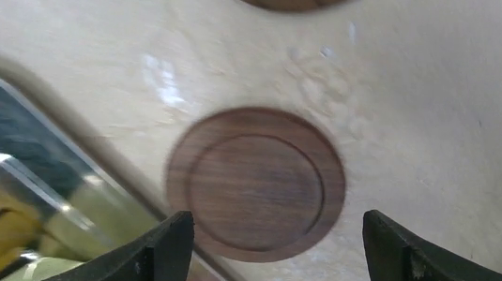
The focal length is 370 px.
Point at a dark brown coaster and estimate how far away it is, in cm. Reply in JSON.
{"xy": [258, 176], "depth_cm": 18.6}
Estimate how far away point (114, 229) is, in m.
0.203
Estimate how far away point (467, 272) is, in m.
0.083
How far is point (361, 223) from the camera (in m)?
0.200
